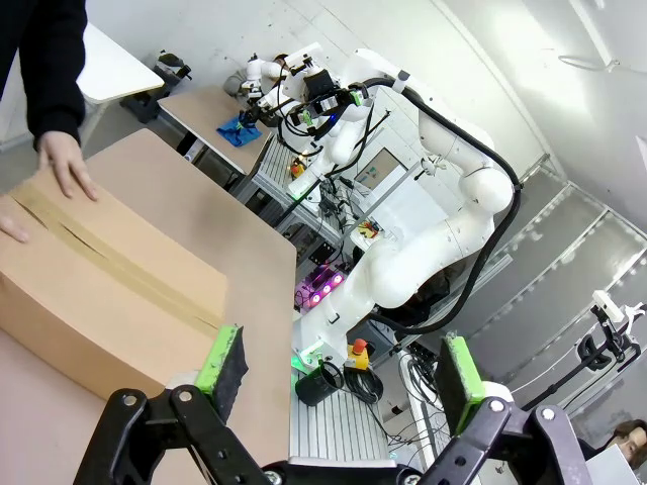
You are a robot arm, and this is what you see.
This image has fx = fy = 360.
Question: How far away does point (23,217) sit from the point where this was shot? Give it in inches. A rough figure will do.
Answer: ~14 inches

Question: Point (189,277) is how far from the camera? Give it in inches. A rough figure will do.
Answer: ~21 inches

Question: What is the depth value of point (90,410)? Give it in inches. A rough figure will do.
Answer: ~14 inches

